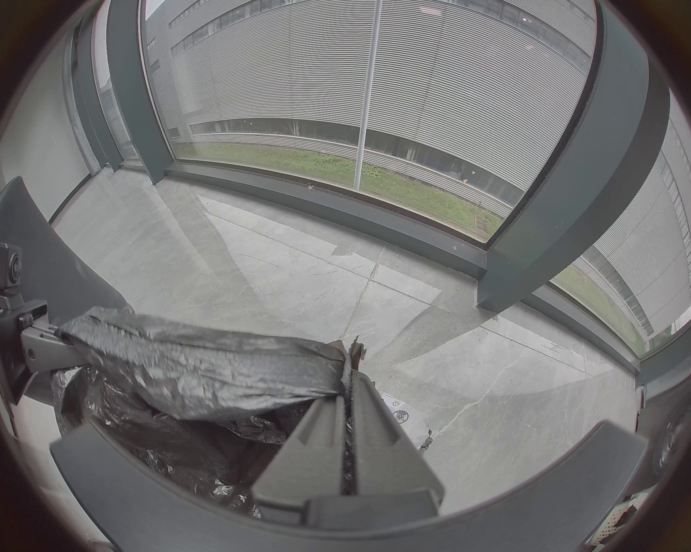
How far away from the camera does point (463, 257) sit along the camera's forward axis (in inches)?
16.06

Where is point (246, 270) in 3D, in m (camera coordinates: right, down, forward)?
(-0.234, -0.014, 0.409)

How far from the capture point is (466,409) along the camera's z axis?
27.0cm

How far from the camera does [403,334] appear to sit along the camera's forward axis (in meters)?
0.353

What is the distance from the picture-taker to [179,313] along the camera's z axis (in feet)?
1.081

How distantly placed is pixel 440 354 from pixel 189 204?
2.964ft

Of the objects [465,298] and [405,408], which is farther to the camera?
[465,298]

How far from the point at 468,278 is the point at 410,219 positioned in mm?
219

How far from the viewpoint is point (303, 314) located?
362 mm

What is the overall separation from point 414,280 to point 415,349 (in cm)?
16.0

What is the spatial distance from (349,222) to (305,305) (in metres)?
0.253

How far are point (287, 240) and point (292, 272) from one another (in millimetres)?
103

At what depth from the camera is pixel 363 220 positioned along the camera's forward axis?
0.468 meters

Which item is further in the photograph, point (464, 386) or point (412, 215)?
point (412, 215)

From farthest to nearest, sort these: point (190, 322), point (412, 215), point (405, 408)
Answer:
1. point (412, 215)
2. point (190, 322)
3. point (405, 408)

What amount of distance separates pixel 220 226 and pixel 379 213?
1.524 feet

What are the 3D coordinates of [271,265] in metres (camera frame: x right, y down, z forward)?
(-0.174, -0.024, 0.421)

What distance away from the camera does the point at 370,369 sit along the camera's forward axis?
31.3cm

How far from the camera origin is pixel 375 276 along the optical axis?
0.424 meters

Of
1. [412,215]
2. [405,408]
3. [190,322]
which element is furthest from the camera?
[412,215]

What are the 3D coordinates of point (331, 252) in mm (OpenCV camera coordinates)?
(-35, -57, 454)

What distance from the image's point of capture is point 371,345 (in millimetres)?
338
